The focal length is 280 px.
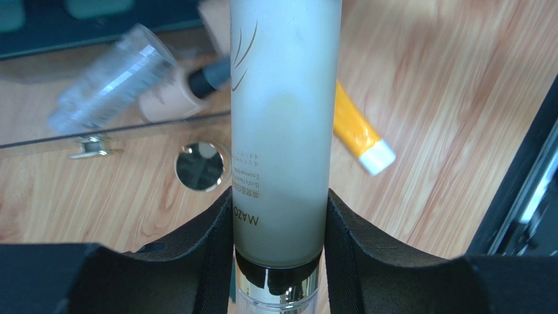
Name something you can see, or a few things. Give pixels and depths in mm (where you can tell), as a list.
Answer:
- gold-lidded jar (201,166): 304 mm
- beige bottle (170,98): 218 mm
- cream pump bottle (281,131): 99 mm
- clear bottle (111,84)

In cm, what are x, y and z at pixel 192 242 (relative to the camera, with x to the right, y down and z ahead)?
(-2.6, 2.4, 8.1)

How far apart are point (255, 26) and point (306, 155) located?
0.05 meters

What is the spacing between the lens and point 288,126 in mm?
99

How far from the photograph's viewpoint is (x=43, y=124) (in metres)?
0.36

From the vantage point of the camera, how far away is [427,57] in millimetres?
329

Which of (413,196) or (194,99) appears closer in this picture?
(194,99)

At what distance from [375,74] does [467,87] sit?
106 mm

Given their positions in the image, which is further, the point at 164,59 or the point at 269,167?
the point at 164,59

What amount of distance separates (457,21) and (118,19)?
0.36 m

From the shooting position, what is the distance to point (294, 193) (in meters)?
0.11

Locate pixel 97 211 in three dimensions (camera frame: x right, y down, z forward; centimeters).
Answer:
(-24.1, 6.7, 36.4)

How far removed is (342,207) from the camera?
0.12 m

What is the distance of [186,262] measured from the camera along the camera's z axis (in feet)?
0.21

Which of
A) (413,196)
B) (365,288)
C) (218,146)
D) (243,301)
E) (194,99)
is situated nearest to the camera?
(365,288)

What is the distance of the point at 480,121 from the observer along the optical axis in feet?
1.08

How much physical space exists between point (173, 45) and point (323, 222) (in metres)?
0.31

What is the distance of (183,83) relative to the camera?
21.5cm
